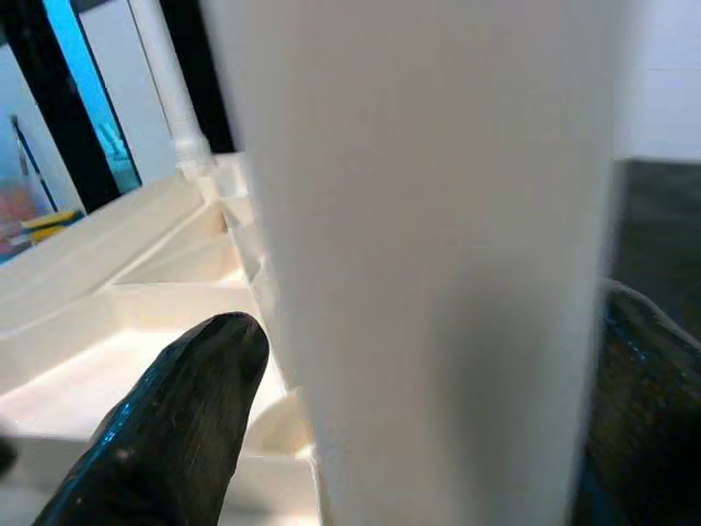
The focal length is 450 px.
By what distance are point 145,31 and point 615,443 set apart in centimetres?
58.1

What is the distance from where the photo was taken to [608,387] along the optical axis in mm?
69

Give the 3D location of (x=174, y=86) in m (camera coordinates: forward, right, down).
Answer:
(0.496, -0.199, -0.193)

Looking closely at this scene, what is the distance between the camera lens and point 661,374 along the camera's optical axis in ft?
0.203

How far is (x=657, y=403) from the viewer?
0.203ft

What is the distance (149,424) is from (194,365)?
1.2 centimetres

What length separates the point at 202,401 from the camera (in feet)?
0.230

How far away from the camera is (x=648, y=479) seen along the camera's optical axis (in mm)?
63

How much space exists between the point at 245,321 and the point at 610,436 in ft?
0.222

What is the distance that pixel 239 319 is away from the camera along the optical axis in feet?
0.297

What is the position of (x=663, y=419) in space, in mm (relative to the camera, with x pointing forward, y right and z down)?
(61, 43, 22)

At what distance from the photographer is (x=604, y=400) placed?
0.070 m

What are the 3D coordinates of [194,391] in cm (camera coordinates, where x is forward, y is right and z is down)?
(6.8, -2.4, 2.0)

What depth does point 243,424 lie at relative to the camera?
0.087 m

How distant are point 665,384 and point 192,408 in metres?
0.068

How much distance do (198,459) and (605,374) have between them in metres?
0.064

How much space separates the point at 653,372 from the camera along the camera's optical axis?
0.206 feet
